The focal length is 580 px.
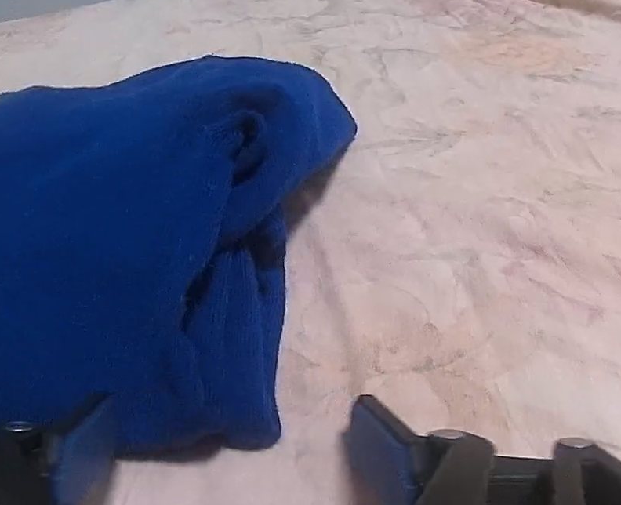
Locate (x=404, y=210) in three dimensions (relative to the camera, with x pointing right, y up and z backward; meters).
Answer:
(0.040, 0.018, -0.244)

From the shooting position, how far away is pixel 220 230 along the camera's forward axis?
0.571ft

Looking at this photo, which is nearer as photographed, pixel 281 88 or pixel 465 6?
pixel 281 88

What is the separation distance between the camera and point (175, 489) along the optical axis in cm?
15.0

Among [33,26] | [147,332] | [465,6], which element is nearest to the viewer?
[147,332]

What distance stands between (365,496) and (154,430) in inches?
2.37

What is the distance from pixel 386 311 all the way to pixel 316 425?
5.0 cm

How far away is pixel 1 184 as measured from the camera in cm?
20.6

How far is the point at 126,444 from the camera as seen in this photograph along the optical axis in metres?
0.152

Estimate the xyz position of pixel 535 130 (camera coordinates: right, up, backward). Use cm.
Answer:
(12.0, 6.4, -29.1)

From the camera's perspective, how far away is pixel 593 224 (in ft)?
0.738

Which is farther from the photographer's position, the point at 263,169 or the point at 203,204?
the point at 263,169

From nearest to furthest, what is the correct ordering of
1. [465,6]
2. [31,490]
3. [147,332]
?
[31,490], [147,332], [465,6]

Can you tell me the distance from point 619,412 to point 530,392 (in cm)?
2.9

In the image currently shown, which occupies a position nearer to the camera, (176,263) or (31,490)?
(31,490)

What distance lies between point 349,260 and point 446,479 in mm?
144

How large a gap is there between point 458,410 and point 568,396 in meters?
0.034

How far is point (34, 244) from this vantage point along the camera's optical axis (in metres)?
0.176

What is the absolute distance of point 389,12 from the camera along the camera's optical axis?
0.479 m

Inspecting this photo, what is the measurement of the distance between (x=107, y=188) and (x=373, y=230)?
0.106 metres

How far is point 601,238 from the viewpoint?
0.217m

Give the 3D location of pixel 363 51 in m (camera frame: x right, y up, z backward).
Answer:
(0.040, 0.142, -0.397)

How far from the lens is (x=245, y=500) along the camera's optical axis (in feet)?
0.481
